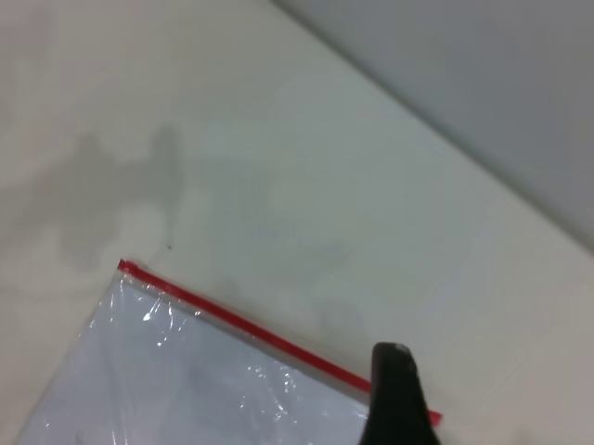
more remote of the surface at (426, 14) and the surface at (215, 275):
surface at (215, 275)
depth of the surface at (52, 33) (metres):
0.678
sensor-to-surface at (498, 131) distance (metres):
0.458
camera-nearest of the surface at (587, 427) and the surface at (42, 404):
surface at (587, 427)
depth at the surface at (146, 262) (metres):
0.542
